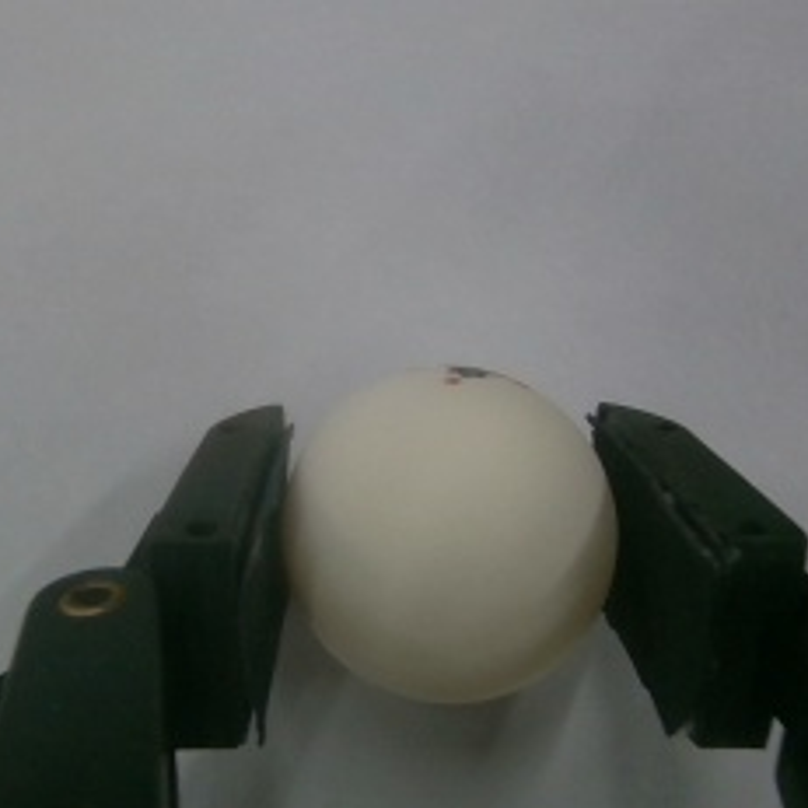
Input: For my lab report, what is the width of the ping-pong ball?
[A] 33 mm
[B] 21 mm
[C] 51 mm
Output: A
